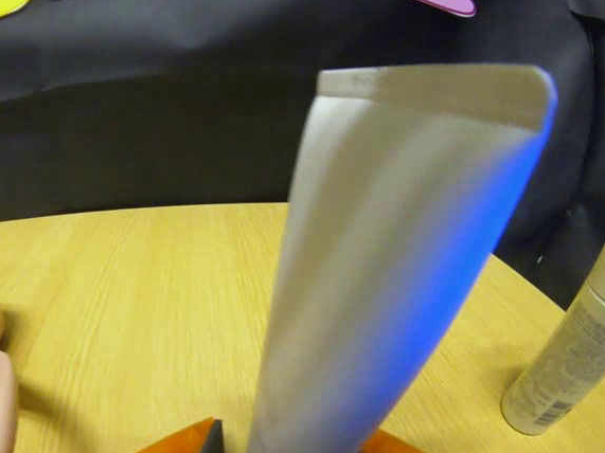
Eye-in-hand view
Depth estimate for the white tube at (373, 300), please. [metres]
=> Approximately 0.055 m.
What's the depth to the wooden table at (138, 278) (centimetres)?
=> I'd estimate 24.0 cm.
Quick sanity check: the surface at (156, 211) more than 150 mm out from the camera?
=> Yes
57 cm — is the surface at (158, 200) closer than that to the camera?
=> Yes
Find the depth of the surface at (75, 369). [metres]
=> About 0.146 m from the camera.
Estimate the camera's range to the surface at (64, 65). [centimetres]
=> Around 25.5 cm.
